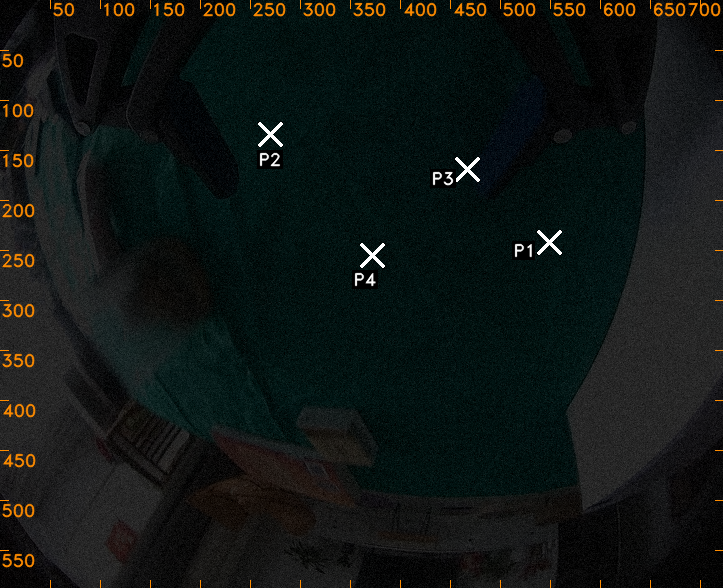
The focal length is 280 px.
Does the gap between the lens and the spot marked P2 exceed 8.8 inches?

no

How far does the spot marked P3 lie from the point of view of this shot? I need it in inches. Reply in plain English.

Approximately 4.6 inches.

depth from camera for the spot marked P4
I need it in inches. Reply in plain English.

That's 6.0 inches.

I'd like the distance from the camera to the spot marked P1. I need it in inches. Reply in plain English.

Roughly 4.8 inches from the viewpoint.

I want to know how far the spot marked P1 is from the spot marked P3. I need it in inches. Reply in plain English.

It's about 2.3 inches.

